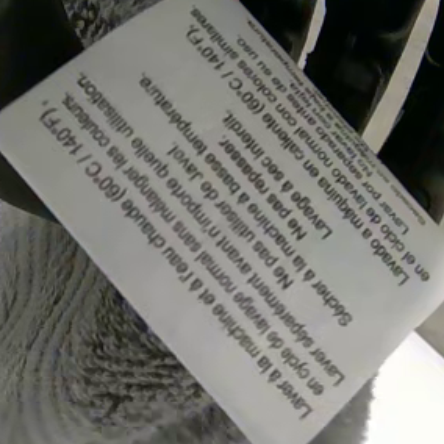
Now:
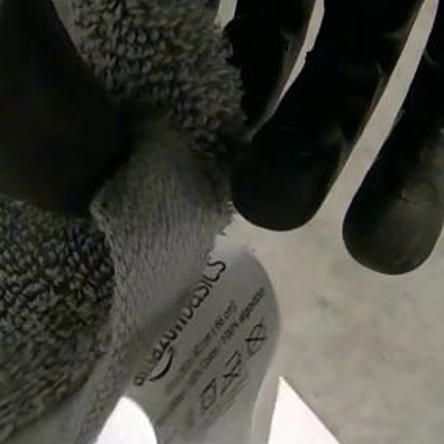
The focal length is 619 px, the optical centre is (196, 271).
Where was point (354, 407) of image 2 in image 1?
out of view
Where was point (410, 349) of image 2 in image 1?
out of view
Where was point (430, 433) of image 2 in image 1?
out of view
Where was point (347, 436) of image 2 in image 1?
out of view
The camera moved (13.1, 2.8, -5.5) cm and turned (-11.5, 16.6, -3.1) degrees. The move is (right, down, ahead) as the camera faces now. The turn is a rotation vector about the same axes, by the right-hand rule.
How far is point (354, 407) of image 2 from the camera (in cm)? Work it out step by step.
Match in image 1: out of view, so can't triangulate
Depth: about 75.4 cm
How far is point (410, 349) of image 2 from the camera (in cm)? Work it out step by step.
Match in image 1: out of view, so can't triangulate
Depth: about 71.0 cm
